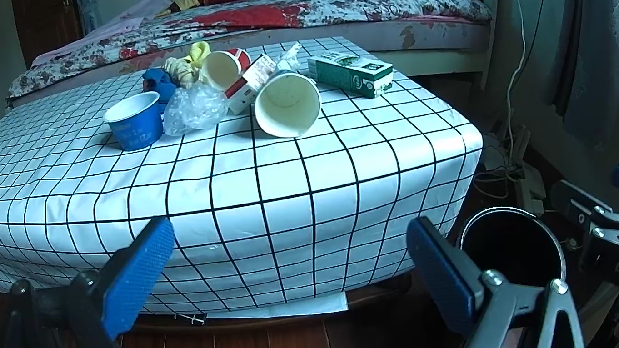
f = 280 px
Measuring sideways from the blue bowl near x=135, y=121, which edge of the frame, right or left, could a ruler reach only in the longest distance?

right

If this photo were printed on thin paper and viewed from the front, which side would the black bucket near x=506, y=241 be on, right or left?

right

